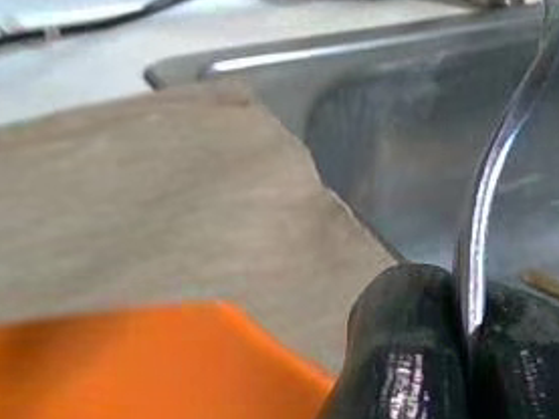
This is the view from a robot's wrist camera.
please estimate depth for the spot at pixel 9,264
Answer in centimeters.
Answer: Estimated at 29.4cm.
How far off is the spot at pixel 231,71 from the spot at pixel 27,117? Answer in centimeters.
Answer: Close to 10.5cm.
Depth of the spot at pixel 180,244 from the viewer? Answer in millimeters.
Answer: The camera is 303mm from the spot at pixel 180,244.
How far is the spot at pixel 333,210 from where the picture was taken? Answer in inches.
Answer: I'd say 12.7in.
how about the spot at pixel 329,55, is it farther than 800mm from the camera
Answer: no
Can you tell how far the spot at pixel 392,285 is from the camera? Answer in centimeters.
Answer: I'd estimate 9.1cm.
